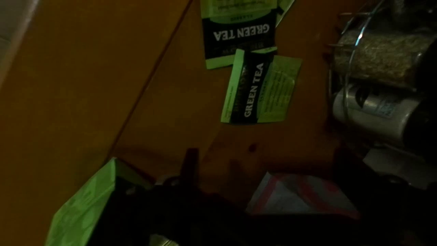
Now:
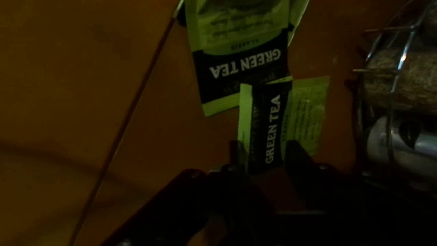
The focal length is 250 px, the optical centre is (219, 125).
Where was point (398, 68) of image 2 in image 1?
[356, 44]
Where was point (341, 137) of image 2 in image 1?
[315, 99]
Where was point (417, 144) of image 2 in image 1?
[365, 104]
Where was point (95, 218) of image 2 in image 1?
[127, 132]
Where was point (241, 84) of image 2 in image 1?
[237, 49]
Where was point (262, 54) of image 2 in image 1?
[254, 27]
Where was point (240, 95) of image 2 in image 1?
[234, 56]
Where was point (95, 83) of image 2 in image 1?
[136, 35]
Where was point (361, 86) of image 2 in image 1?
[333, 58]
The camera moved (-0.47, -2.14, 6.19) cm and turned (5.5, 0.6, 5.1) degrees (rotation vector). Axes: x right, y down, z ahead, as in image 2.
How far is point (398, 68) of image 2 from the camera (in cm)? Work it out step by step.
Match in image 1: (356, 44)
Lens distortion: small
With the camera's turn undone = (356, 44) rotated by (-5.5, -0.6, -5.1) degrees = (342, 59)
Disparity in x = 342 - 398 = -56 px
Pixels from centre = 342 - 219 = 123 px
Depth = (focal length * move right - pixels from centre * move ahead) / disparity = (250 * (-0.47) - 123 * 6.19) / (-56) = (-117.5 - 761.37) / (-56) = -878.87 / (-56) = 15.7 cm
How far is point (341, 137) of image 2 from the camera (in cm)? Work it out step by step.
Match in image 1: (315, 99)
Lens distortion: small
With the camera's turn undone = (315, 99) rotated by (-5.5, -0.6, -5.1) degrees = (310, 115)
Disparity in x = 310 - 341 = -31 px
Pixels from centre = 310 - 219 = 91 px
Depth = (focal length * move right - pixels from centre * move ahead) / disparity = (250 * (-0.47) - 91 * 6.19) / (-31) = (-117.5 - 563.29) / (-31) = -680.79 / (-31) = 22.0 cm
